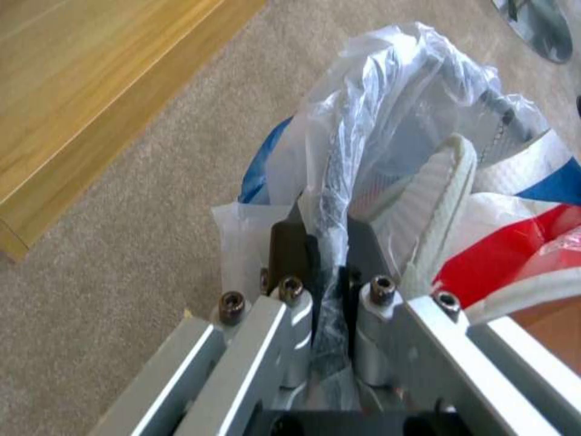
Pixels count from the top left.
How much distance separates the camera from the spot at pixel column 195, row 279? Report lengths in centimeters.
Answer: The spot at pixel column 195, row 279 sits about 42.6cm away.
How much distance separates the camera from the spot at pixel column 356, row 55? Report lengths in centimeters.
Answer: The spot at pixel column 356, row 55 sits about 14.2cm away.
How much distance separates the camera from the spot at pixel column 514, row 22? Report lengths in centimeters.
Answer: The spot at pixel column 514, row 22 sits about 114.5cm away.
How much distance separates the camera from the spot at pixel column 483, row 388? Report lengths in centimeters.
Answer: The spot at pixel column 483, row 388 sits about 6.0cm away.
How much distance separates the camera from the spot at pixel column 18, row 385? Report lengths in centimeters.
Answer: The spot at pixel column 18, row 385 sits about 32.1cm away.
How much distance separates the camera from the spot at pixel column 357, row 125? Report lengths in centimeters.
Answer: The spot at pixel column 357, row 125 sits about 12.7cm away.
